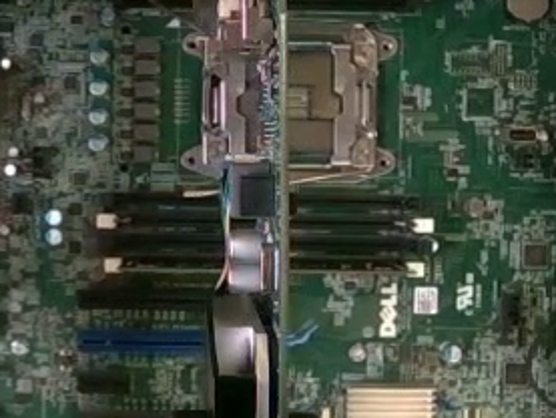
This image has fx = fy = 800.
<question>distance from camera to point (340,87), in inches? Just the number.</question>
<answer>14.9</answer>
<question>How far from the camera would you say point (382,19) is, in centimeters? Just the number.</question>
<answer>38.4</answer>
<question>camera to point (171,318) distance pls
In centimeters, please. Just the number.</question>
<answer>38.0</answer>
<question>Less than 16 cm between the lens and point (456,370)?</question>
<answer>no</answer>
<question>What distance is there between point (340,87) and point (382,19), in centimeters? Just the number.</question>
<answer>3.9</answer>
